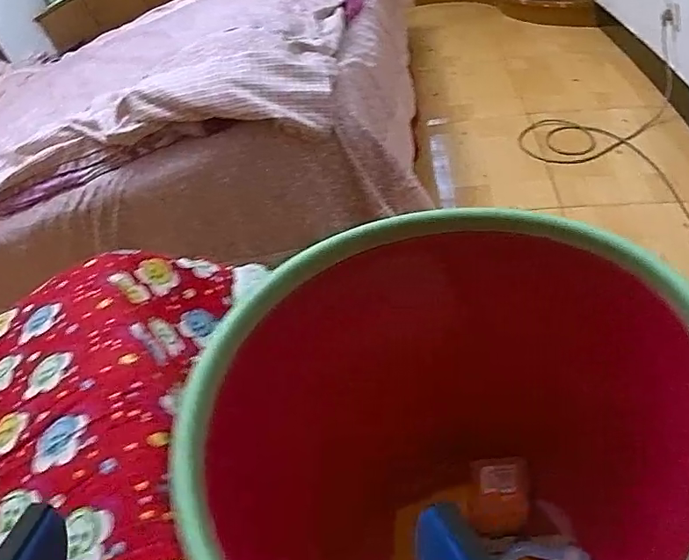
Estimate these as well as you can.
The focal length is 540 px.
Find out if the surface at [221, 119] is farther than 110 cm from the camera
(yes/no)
no
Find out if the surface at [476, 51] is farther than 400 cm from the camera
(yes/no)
no
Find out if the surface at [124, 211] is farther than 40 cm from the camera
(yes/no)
yes
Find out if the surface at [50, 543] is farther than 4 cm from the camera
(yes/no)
yes
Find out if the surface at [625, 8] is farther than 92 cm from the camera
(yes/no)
yes
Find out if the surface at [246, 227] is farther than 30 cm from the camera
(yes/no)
yes
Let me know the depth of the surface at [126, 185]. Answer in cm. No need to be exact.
about 86 cm
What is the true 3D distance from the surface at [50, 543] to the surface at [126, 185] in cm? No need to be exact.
about 86 cm
